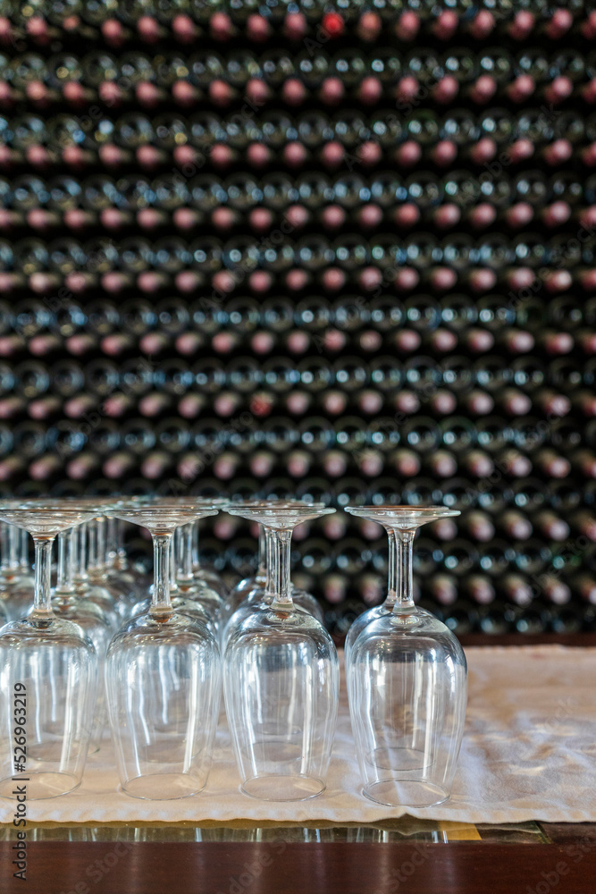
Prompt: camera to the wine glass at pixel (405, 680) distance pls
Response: I'd estimate 68.5cm.

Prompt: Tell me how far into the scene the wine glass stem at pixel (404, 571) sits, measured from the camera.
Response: Around 70.8cm.

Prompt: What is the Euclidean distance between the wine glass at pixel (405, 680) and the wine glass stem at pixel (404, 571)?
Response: 6.6cm

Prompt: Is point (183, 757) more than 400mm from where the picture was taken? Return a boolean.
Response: true

